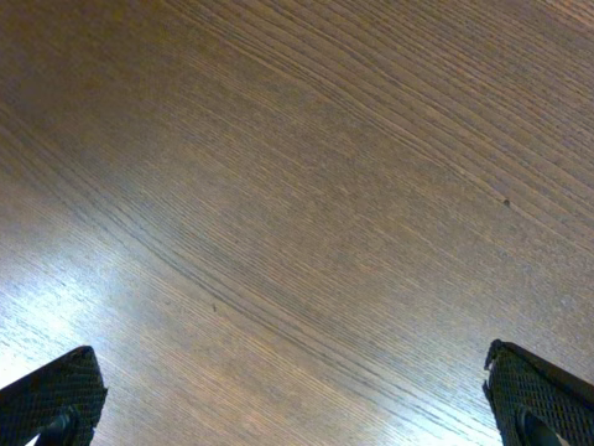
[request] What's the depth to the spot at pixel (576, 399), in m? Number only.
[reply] 0.066
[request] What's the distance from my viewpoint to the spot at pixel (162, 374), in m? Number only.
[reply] 0.329
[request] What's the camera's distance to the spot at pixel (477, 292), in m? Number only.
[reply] 0.264
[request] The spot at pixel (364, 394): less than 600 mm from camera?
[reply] yep
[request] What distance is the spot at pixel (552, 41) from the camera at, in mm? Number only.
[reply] 227
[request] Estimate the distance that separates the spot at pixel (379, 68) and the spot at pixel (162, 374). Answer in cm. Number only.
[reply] 28.5
